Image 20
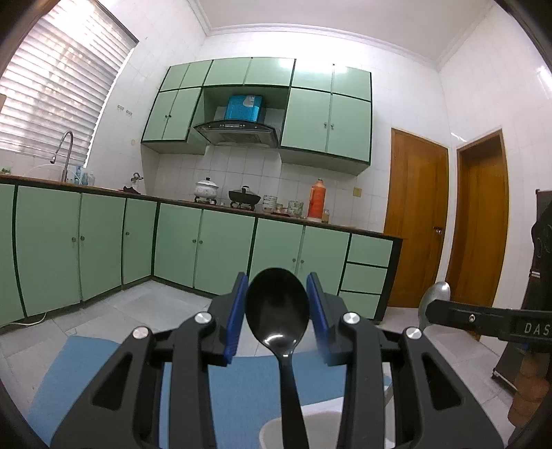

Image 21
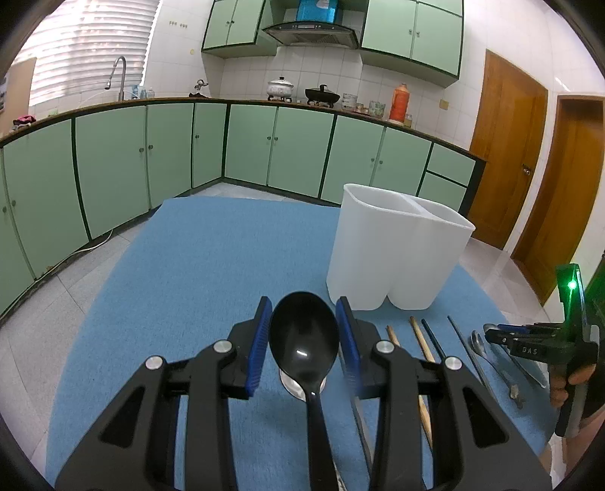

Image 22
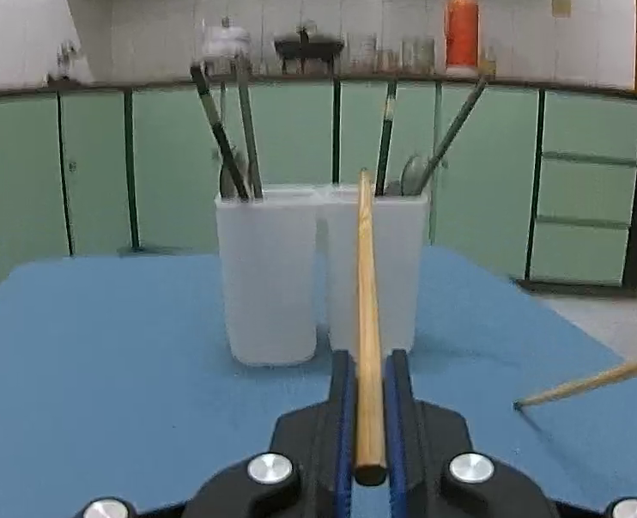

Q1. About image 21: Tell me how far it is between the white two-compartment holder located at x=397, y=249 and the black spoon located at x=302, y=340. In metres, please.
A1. 0.15 m

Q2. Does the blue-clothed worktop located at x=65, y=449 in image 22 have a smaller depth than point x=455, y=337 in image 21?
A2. no

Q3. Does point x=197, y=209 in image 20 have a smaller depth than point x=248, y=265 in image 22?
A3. no

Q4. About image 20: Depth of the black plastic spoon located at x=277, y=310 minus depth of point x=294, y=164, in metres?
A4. -2.05 m

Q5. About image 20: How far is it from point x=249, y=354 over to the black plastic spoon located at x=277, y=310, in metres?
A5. 1.16 m

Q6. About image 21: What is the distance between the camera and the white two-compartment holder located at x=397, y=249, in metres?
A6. 0.21 m

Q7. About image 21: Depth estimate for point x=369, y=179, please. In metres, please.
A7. 1.65 m

